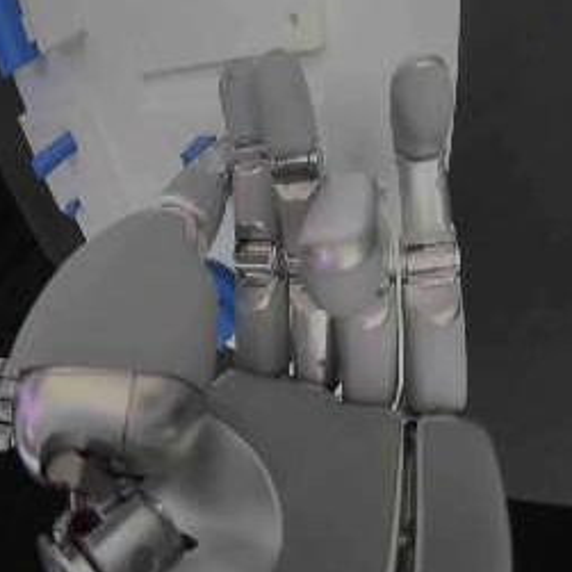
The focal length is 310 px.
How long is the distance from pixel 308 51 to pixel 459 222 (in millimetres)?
92

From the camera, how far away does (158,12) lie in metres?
0.11

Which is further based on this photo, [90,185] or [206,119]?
[90,185]

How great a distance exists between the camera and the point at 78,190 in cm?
26.3

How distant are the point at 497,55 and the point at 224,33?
109 mm

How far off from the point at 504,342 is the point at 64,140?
1.105ft

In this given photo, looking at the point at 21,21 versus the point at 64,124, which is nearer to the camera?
the point at 21,21

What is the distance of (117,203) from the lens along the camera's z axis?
0.25 metres

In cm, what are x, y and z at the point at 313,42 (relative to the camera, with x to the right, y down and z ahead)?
(1.2, -7.2, 9.9)

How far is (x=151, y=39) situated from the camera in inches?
4.83

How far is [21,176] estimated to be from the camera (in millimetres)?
385

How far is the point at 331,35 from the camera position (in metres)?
0.10

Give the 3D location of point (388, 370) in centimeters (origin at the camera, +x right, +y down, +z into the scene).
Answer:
(3.0, 2.0, 8.8)

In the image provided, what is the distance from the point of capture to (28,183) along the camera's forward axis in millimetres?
379

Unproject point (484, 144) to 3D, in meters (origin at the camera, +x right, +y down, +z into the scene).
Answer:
(0.081, -0.040, 0.105)

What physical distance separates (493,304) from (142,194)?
247 millimetres

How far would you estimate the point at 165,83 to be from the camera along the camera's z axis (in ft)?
0.47

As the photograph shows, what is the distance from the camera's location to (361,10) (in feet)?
0.30

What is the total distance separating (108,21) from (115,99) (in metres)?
0.05

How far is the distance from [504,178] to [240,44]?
0.12m
